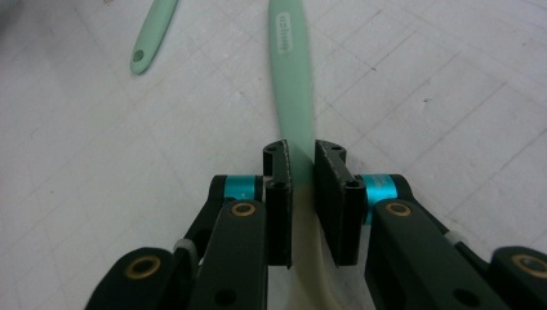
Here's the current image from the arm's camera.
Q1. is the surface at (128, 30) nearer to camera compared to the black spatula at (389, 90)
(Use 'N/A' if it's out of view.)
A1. N/A

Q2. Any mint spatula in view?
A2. yes

